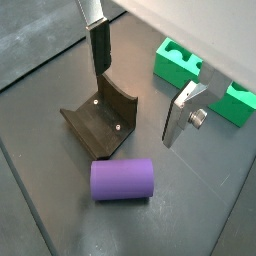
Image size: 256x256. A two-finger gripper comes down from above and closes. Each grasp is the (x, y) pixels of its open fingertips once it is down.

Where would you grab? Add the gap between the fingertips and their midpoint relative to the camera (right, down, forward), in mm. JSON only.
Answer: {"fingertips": [[113, 211], [131, 157]], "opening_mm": 79, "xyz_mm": [-4, 71, 272]}

